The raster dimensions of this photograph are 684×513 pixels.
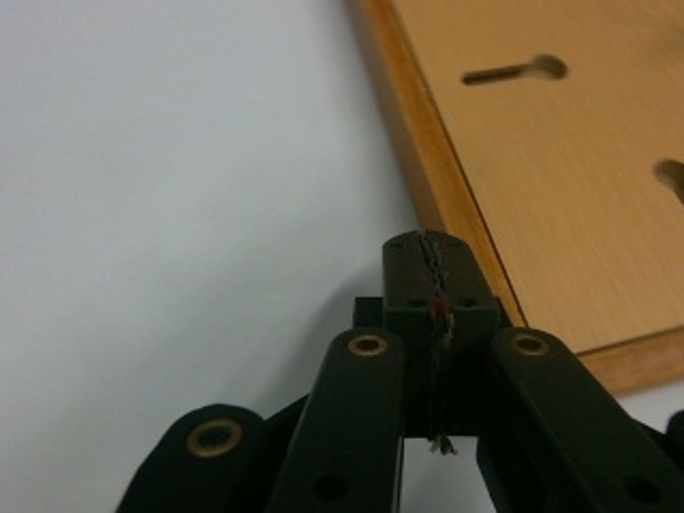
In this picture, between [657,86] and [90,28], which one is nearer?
[657,86]

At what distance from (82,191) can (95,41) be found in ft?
0.28

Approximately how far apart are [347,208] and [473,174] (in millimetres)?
46

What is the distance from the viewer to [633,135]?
0.559 ft

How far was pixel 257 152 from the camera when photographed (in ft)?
0.60

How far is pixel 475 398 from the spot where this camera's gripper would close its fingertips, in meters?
0.04

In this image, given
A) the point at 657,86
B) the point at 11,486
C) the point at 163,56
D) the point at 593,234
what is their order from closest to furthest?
1. the point at 11,486
2. the point at 593,234
3. the point at 657,86
4. the point at 163,56

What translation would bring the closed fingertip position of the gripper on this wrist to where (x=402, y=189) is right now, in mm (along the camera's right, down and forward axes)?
(4, -32, 61)

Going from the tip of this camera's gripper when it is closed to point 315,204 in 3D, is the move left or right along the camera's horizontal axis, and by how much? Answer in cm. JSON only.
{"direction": "left", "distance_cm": 2.9}

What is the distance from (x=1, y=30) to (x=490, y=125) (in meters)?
0.22

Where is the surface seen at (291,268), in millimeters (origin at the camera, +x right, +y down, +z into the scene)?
(-17, 4, 159)

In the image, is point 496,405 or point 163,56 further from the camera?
point 163,56

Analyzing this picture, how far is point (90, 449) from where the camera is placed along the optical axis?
135mm

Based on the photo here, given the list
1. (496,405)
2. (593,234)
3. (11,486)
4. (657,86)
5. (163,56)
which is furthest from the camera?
(163,56)

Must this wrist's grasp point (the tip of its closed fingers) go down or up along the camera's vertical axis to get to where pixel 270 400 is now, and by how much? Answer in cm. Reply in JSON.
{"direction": "down", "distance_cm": 3.6}

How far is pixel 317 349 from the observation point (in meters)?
0.14

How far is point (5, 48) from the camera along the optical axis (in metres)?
0.21

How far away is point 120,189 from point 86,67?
0.07 m

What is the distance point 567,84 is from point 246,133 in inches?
5.06

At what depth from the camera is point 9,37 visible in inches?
8.58

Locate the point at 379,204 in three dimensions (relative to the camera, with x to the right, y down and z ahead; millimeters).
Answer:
(14, -19, 170)

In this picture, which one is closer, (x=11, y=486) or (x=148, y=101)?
(x=11, y=486)

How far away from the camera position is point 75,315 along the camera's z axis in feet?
0.51

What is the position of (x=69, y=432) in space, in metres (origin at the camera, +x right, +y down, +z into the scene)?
(-0.078, 0.051, 0.138)

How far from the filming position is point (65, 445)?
136 mm

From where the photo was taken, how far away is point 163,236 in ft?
0.55

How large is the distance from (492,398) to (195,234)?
12.6 cm
